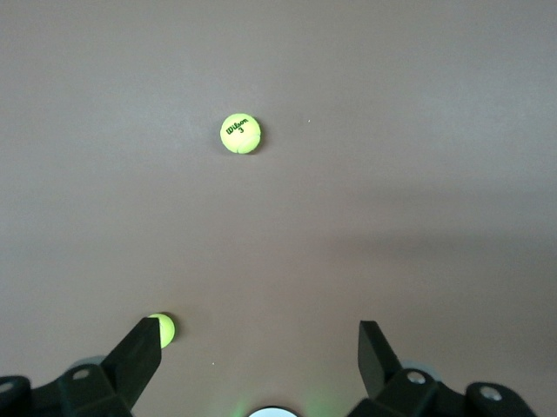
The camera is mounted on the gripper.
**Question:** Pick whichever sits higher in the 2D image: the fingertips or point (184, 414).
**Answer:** In the 2D image, the fingertips appear higher than point (184, 414).

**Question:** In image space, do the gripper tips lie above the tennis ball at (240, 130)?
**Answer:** No.

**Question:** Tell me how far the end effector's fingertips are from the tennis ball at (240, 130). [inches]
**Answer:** The gap from the gripper tips to the tennis ball at (240, 130) is around 17.6 in.

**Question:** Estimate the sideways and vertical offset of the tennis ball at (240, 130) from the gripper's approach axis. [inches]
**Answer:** Aligning the claw with the tennis ball at (240, 130) in gripper coordinates takes 2.3 in to the left and 6.4 in up.

